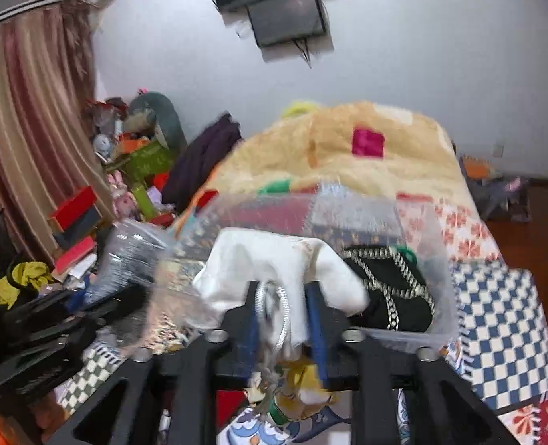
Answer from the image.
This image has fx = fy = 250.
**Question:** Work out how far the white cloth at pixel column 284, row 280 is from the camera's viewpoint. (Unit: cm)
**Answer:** 11.2

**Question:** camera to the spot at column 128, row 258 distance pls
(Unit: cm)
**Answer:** 15.1

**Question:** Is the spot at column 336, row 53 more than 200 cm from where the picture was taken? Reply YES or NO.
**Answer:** NO.

